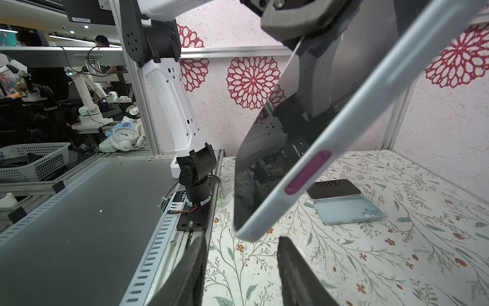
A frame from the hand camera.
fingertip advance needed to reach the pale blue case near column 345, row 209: 27 cm
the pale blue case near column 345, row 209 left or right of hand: right
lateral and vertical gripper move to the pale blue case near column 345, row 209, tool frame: right 26 cm and down 23 cm
